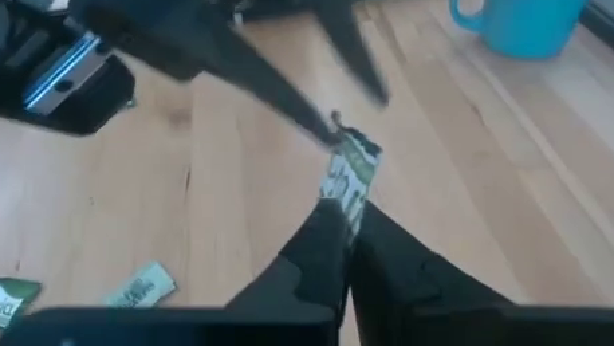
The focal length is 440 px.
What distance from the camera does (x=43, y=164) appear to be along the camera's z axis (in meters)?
0.428

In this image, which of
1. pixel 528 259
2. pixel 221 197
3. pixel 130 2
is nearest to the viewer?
pixel 130 2

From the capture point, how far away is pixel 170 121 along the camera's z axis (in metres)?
0.458

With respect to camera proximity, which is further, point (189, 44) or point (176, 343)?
point (189, 44)

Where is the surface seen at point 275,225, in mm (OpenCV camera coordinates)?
(-26, 43, 360)

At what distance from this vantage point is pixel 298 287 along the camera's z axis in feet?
0.213

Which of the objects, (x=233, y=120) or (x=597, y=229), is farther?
(x=233, y=120)

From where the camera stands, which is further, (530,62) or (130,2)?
(530,62)

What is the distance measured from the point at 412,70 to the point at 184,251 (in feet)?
1.031

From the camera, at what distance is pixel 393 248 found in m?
0.079

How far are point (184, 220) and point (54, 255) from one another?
0.108m

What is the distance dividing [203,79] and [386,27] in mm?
242

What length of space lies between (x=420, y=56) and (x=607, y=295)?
308 millimetres

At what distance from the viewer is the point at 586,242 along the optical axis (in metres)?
0.333

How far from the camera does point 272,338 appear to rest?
0.035m

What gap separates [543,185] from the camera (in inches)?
14.63

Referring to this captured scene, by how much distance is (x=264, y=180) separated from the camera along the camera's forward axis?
39.4 cm

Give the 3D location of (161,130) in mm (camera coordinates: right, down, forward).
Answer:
(-151, -44, 449)

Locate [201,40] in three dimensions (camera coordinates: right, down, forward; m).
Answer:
(-0.032, -0.040, 0.129)

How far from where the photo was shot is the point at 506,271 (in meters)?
0.321

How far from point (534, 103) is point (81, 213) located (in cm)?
44.6

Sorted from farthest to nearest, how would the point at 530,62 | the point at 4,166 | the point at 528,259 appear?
1. the point at 530,62
2. the point at 4,166
3. the point at 528,259
